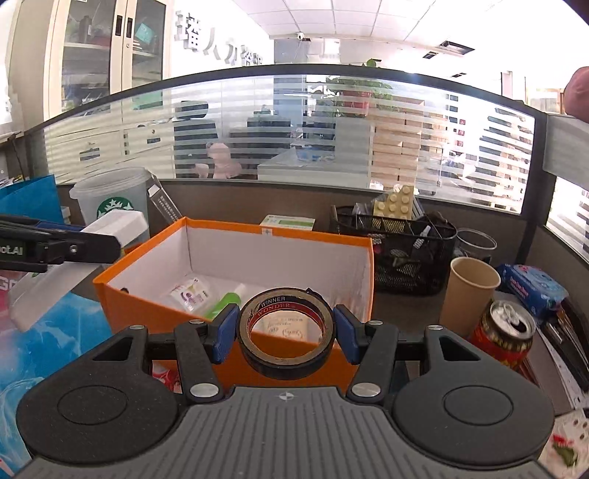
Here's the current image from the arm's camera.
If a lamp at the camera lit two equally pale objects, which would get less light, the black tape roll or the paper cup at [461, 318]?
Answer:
The paper cup
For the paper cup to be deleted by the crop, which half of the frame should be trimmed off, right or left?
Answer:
Right
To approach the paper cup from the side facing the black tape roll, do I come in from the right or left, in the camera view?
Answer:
Left
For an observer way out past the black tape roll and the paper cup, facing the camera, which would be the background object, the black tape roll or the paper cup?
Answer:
The black tape roll
